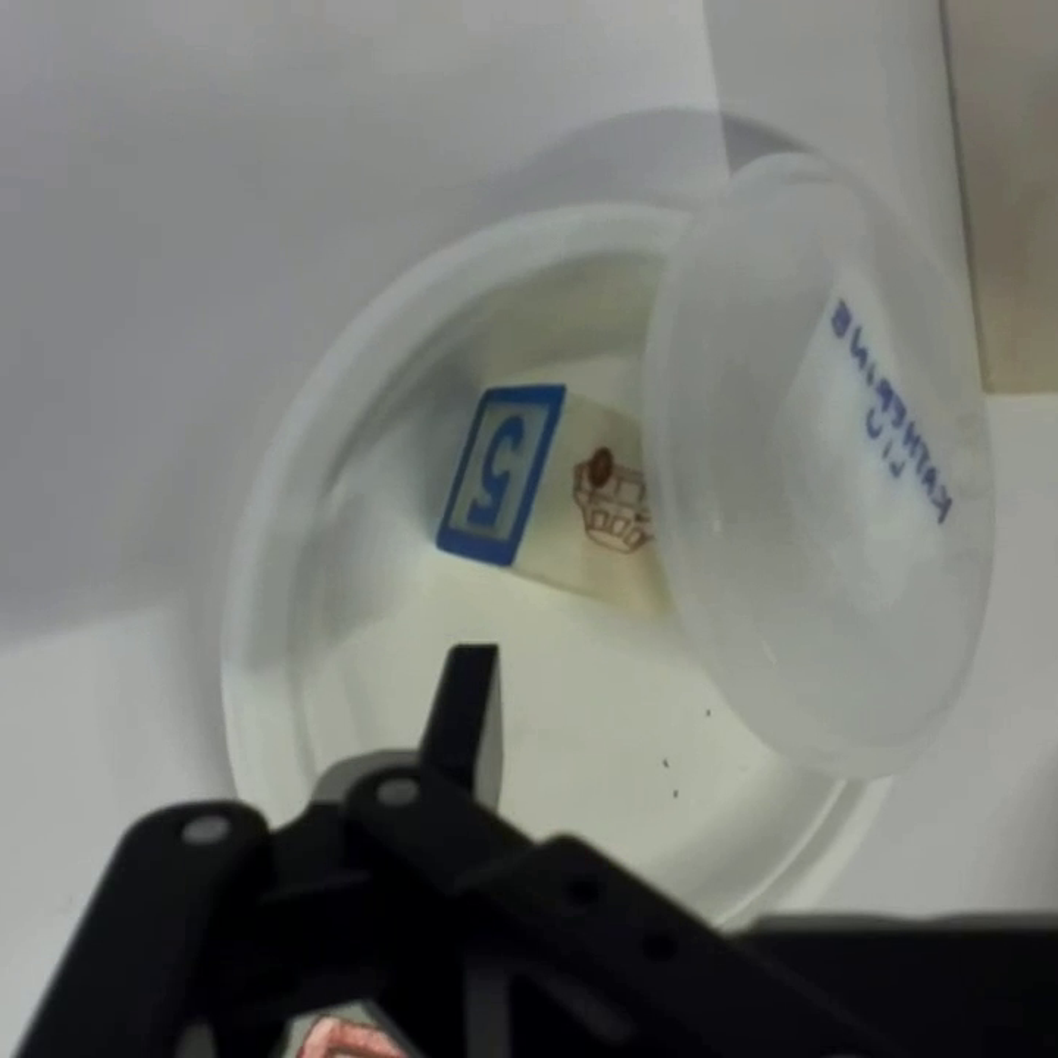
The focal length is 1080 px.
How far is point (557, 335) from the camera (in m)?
0.188
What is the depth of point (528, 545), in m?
0.170
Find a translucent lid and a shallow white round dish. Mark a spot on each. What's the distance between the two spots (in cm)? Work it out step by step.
Translucent lid: at (816, 438), depth ≈ 19.8 cm
Shallow white round dish: at (639, 769), depth ≈ 20.5 cm
Gap in the image plane ≈ 7.0 cm
Depth gap = 20.5 − 19.8 = 0.7 cm
Straight-line distance = √(gap in the image plane² + depth gap²) = √(7.0² + 0.7²) = 7.0 cm
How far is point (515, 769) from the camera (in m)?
0.191
